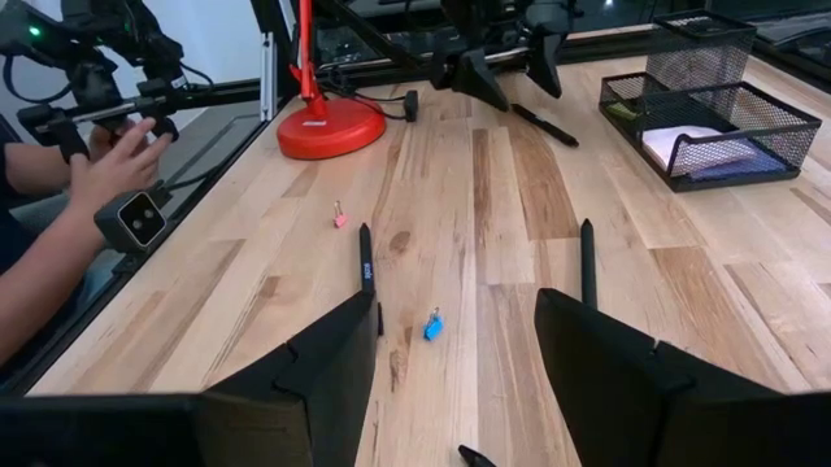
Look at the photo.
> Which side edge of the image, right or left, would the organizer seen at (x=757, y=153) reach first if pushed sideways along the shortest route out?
Right.
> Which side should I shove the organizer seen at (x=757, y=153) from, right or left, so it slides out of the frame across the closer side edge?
Left.
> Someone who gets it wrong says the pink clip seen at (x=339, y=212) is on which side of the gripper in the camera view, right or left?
Right.
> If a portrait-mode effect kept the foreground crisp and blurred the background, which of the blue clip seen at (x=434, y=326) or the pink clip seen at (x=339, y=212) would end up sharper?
The blue clip.
